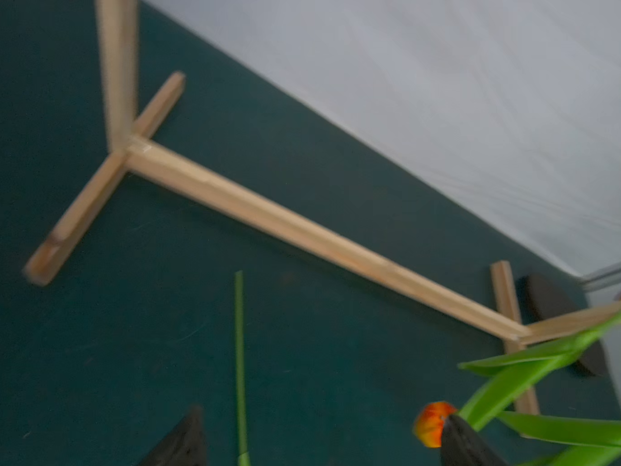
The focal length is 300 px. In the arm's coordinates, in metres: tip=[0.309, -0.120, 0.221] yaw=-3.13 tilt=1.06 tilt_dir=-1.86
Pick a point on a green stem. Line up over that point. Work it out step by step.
Green stem: at (237, 278)
Where the gripper would land: (208, 440)
Gap right in the picture ≈ 0.005 m
Gap up in the picture ≈ 0.142 m
Picture right, in the arm's axes = (cos(yaw), sin(yaw)) = (cos(-3.13), sin(-3.13)) = (-1.000, -0.012)
Picture up, in the arm's axes = (-sin(yaw), cos(yaw)) = (0.012, -1.000)
Move = gap right * picture right + gap up * picture up = 0.005 * (-1.000, -0.012) + 0.142 * (0.012, -1.000) = (-0.003, -0.142) m
Target = tip + move = (0.309, -0.120) + (-0.003, -0.142) = (0.306, -0.262) m
Length of the move = sqrt((-0.003)^2 + (-0.142)^2) = 0.142 m
Already lined up (within 0.02 m)? 0.142 >= 0.02, so no
